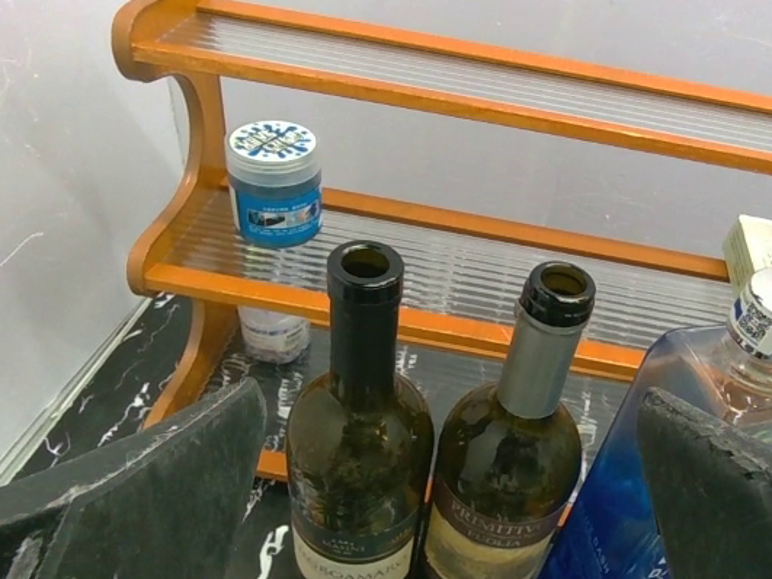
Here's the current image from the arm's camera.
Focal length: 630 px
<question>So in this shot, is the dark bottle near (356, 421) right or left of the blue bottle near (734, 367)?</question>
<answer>Left</answer>
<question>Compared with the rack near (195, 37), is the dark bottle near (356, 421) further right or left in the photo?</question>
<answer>Right</answer>
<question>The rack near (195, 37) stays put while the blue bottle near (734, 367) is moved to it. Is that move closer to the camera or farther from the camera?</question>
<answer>Farther</answer>
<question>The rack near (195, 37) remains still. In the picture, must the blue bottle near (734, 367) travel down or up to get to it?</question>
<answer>Up</answer>
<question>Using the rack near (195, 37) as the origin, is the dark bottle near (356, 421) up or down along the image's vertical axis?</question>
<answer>Down</answer>
